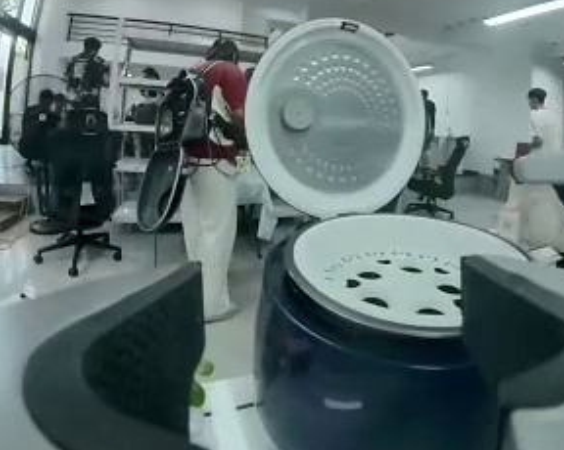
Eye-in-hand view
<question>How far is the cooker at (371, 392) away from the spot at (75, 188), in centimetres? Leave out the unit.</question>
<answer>223.4</answer>
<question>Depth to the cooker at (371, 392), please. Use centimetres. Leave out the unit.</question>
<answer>18.6</answer>
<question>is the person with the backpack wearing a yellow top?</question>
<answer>no, their top is red.</answer>
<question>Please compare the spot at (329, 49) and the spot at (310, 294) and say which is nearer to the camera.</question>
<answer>spot at (310, 294)</answer>
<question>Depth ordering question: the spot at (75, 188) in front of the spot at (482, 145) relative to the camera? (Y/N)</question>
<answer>Y</answer>
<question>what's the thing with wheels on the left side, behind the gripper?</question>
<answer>it's a black office chair.</answer>
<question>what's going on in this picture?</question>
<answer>a gripper is right up close to an open rice cooker with a tray full of holes in it, in a bright room with several people and office chairs in the background.</answer>
